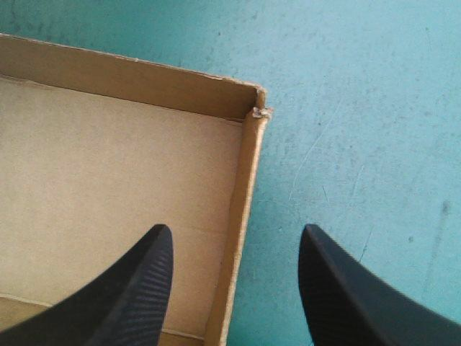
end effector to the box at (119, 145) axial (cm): 17.6
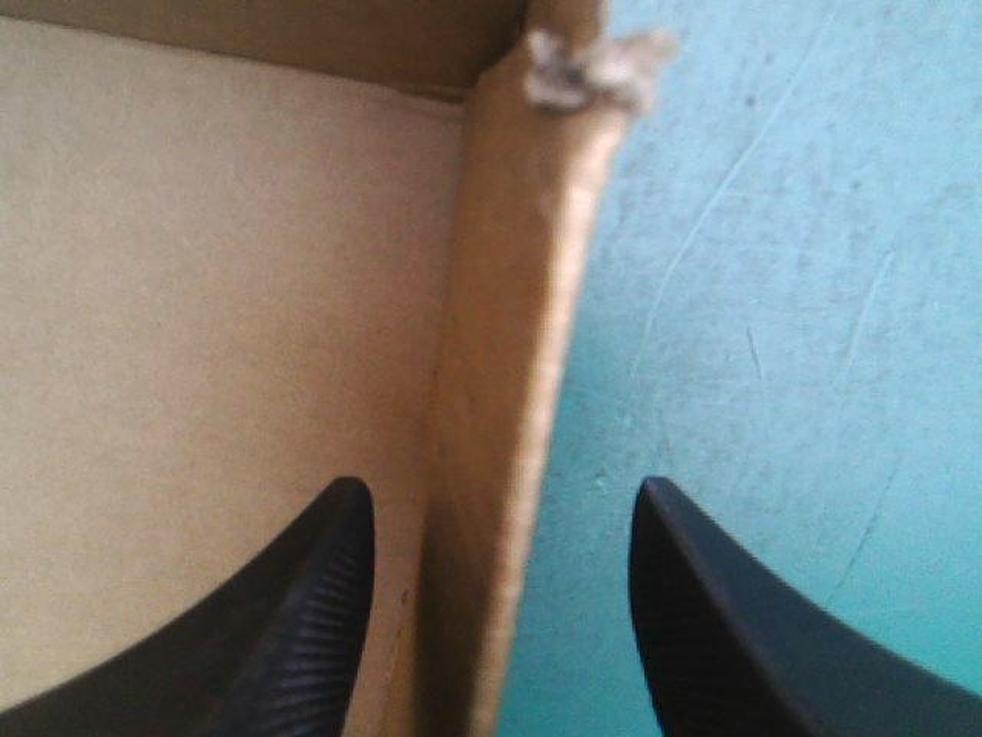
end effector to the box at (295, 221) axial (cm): 6.4
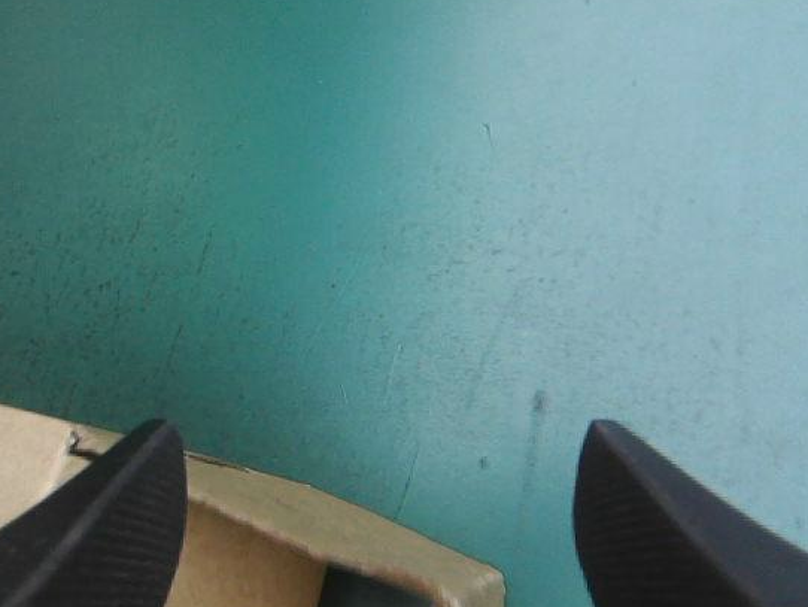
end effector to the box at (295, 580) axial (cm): 15.6
